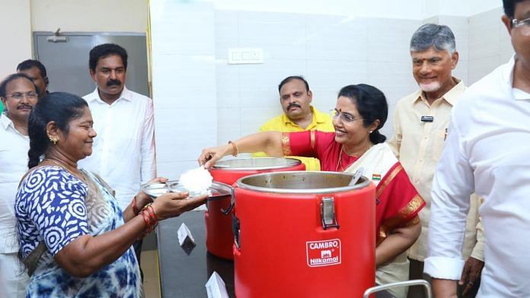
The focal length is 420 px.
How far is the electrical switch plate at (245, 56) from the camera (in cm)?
292.6
